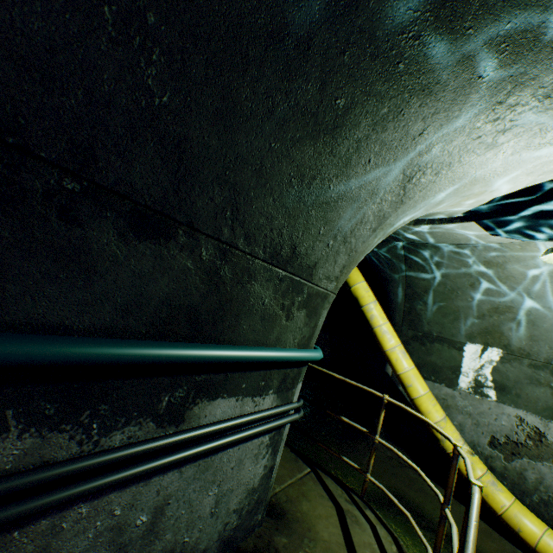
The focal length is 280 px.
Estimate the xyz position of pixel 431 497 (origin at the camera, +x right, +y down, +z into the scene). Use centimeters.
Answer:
(286, 408, 511)

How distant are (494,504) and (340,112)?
6.16m

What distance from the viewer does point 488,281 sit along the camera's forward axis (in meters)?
5.00

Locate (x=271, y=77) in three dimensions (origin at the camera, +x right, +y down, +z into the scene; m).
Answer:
(-0.02, -0.85, 1.18)

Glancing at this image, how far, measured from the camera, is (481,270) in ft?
16.2

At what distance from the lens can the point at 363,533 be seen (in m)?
2.80

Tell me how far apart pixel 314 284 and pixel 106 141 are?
1.74m

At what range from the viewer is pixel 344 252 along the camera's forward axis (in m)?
2.43

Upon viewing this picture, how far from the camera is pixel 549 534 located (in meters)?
3.93

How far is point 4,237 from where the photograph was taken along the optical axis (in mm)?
874

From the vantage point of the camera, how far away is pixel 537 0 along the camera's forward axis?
127 centimetres

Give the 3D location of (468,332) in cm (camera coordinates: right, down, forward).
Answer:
(388, 113, 558)

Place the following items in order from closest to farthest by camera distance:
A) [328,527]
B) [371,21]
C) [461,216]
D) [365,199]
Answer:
[371,21], [365,199], [328,527], [461,216]

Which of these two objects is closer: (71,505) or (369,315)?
(71,505)

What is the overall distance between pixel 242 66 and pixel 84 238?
2.96 ft

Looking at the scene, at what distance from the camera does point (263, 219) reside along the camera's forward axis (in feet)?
5.34

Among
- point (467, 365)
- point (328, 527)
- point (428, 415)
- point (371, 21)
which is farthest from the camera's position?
point (467, 365)

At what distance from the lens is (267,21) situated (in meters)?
1.03

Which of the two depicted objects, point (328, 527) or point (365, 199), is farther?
point (328, 527)

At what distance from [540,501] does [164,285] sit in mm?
6624

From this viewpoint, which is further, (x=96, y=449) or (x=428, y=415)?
(x=428, y=415)

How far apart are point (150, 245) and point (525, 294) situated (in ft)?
19.3

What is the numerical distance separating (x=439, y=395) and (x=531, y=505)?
1.94m
